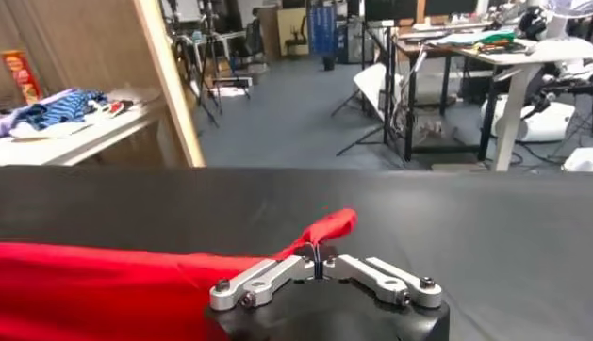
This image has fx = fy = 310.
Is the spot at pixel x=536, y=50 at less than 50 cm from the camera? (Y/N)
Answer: N
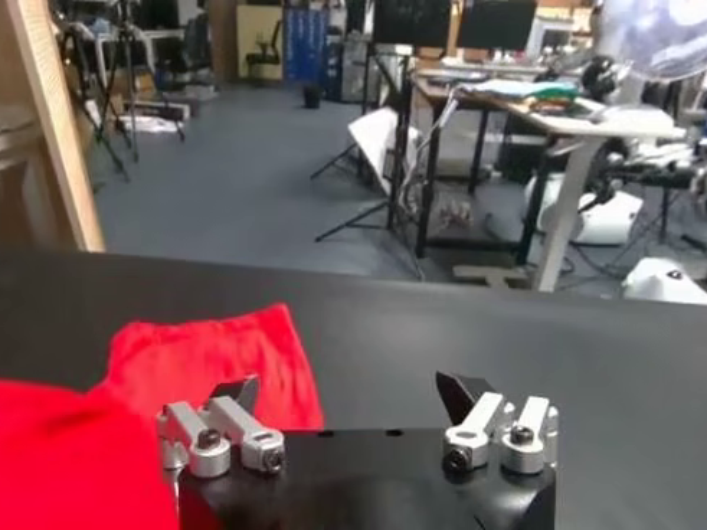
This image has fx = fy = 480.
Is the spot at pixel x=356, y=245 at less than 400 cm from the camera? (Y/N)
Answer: Y
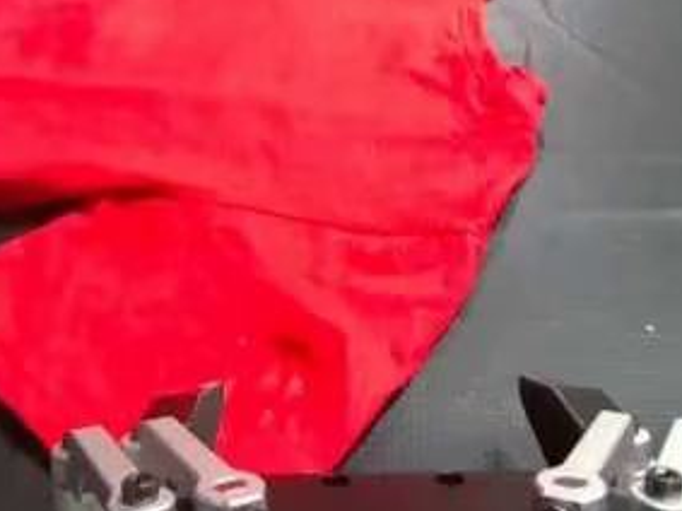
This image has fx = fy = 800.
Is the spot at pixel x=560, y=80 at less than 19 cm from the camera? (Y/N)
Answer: N
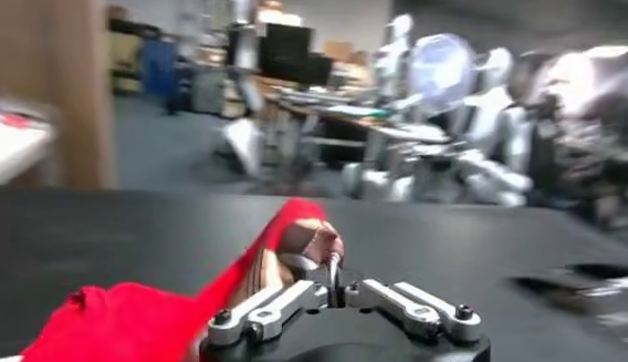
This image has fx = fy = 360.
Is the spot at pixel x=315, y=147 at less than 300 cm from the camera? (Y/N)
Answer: N
